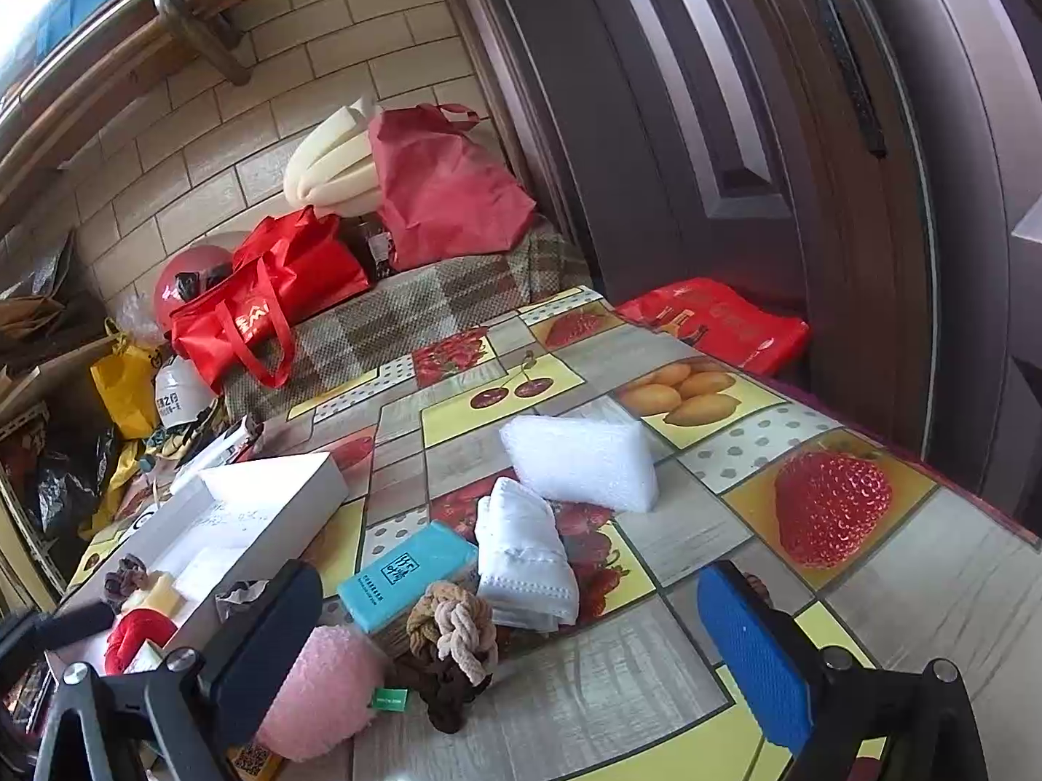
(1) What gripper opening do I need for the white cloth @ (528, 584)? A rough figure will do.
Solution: Approximately 40 mm
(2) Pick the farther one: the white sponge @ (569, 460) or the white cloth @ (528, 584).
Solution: The white sponge
